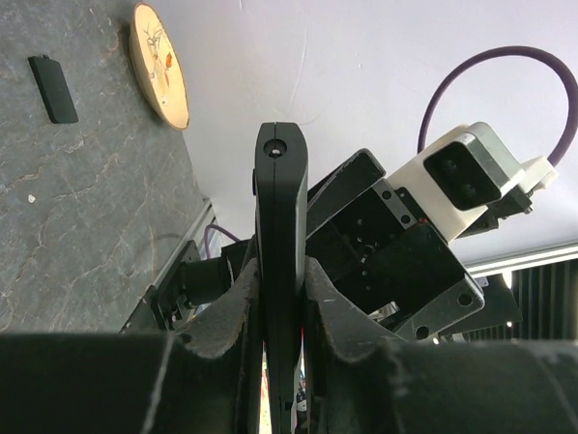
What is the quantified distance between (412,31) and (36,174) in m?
0.680

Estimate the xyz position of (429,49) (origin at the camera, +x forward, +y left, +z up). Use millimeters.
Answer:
(724, -271, 322)

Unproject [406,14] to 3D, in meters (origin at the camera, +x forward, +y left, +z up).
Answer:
(0.704, -0.220, 0.379)

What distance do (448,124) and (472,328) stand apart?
0.539 m

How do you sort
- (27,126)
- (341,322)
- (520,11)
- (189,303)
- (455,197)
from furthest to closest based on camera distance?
(520,11)
(189,303)
(27,126)
(455,197)
(341,322)

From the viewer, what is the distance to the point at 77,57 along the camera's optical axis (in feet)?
1.309

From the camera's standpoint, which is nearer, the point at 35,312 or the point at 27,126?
the point at 35,312

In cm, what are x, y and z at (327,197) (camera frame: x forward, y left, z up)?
(23.0, -2.3, 1.2)

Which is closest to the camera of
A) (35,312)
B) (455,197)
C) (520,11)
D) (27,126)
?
(455,197)

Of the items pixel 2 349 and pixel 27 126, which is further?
pixel 27 126

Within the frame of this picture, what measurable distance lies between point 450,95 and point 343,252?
0.633 meters

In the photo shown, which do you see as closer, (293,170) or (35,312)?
(293,170)

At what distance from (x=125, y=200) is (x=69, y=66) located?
150 mm

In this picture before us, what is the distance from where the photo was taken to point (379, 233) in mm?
255

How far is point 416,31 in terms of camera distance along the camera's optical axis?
0.713 meters

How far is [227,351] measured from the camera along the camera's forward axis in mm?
60

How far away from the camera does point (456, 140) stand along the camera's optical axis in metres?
0.213

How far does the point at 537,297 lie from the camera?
2.898 m

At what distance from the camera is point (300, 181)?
0.286ft

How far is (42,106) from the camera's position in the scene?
0.323 metres

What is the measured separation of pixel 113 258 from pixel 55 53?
206 millimetres

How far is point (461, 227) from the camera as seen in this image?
249mm

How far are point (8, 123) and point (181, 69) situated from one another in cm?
48.2
